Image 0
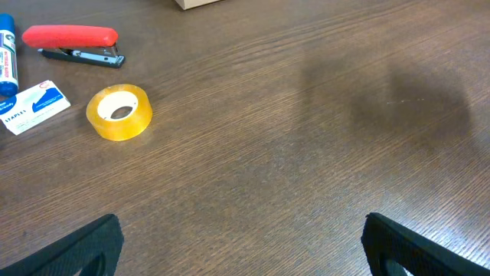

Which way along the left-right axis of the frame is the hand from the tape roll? right
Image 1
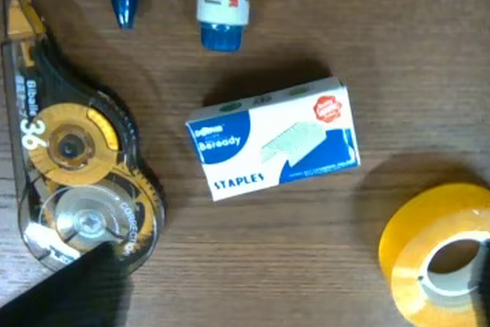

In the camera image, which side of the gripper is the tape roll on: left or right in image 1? right
